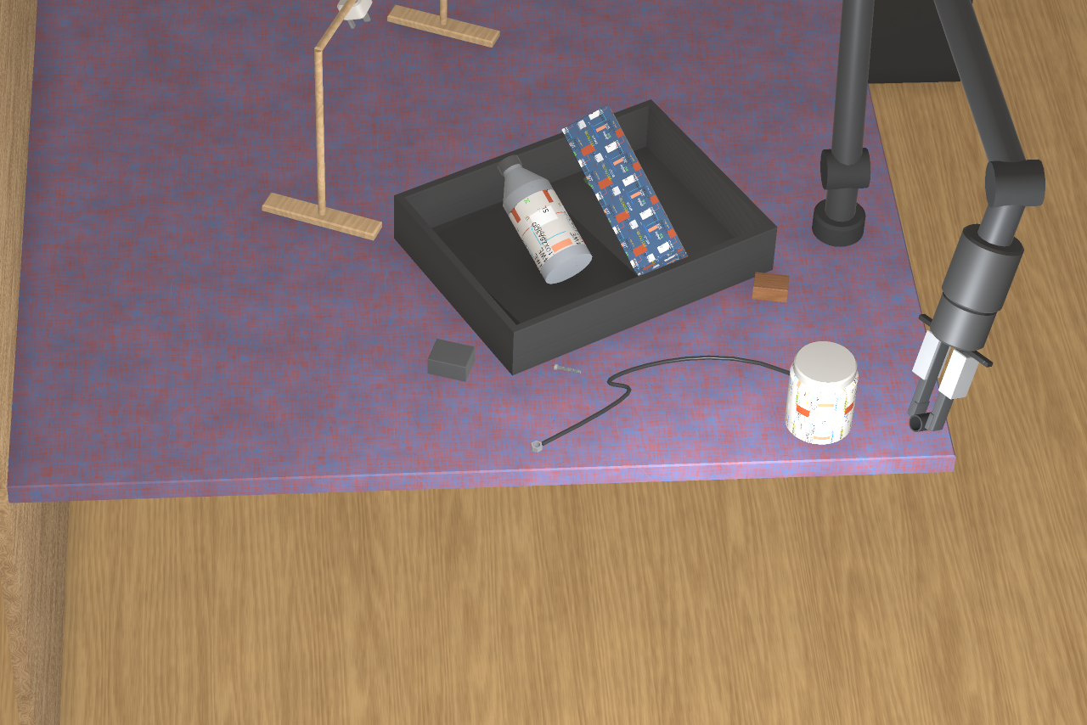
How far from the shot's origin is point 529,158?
4.249m

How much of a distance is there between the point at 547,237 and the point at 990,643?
1091 millimetres

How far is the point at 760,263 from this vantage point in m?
4.173

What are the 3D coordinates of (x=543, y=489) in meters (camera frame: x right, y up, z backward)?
(0.001, -0.196, -4.929)

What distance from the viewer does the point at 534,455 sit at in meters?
3.936

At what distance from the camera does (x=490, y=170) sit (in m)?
4.222

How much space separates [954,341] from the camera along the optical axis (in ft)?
12.028

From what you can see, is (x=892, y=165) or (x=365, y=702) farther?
(x=892, y=165)

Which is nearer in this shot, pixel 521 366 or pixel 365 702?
pixel 521 366

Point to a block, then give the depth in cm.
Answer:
[770, 287], 413.8 cm

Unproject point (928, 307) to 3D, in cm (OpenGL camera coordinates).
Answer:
(63.3, 9.0, -525.4)

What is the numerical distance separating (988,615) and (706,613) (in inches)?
16.58

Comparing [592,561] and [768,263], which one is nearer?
[768,263]

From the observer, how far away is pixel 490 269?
413.5 centimetres

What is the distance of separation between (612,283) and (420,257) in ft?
0.833

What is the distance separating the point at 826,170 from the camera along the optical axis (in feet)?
13.634

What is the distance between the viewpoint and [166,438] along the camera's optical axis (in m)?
3.938

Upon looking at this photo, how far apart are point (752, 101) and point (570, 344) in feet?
1.884
